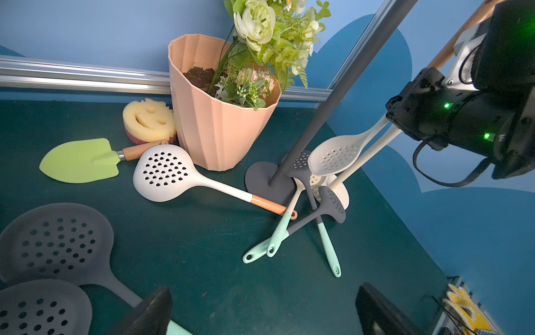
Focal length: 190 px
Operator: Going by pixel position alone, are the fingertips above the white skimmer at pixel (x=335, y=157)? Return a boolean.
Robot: False
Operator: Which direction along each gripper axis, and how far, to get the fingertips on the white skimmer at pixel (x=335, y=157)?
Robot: 146 millimetres right, 42 millimetres down, 298 millimetres forward
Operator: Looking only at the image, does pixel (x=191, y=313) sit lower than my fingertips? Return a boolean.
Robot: True
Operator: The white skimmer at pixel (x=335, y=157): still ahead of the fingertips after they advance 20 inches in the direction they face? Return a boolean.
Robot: False
